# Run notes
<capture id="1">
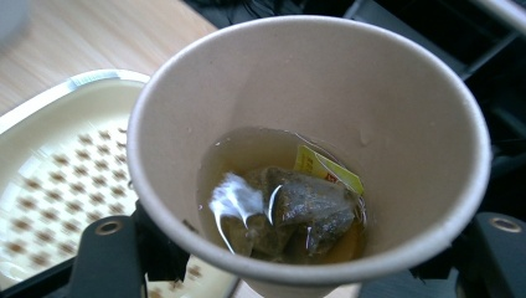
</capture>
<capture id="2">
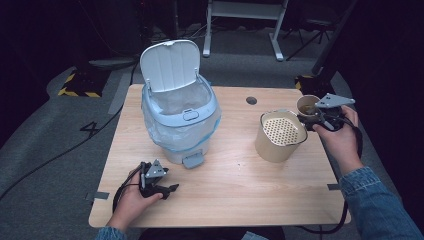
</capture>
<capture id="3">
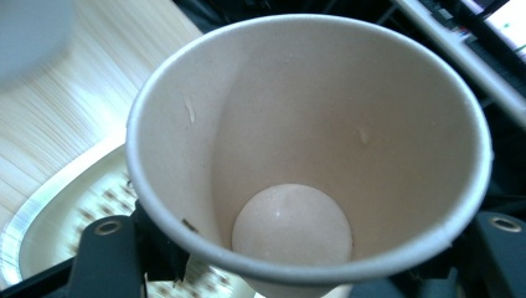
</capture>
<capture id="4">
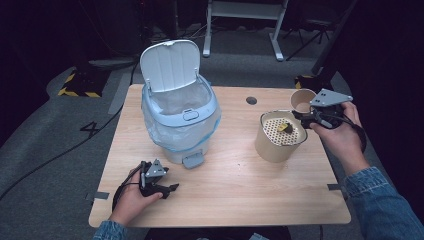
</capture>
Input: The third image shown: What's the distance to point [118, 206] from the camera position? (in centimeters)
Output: 18.4 cm
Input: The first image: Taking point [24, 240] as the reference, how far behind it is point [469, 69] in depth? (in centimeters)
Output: 141.3 cm
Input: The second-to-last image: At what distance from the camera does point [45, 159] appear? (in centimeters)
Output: 27.1 cm
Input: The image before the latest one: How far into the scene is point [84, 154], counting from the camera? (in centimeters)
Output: 16.8 cm
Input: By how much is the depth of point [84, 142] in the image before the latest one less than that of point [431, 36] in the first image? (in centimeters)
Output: 134.5 cm
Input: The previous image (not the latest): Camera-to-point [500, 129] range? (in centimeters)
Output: 162.8 cm
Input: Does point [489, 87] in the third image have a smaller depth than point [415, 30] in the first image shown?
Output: yep
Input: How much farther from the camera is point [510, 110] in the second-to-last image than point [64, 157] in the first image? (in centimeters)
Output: 98.6 cm
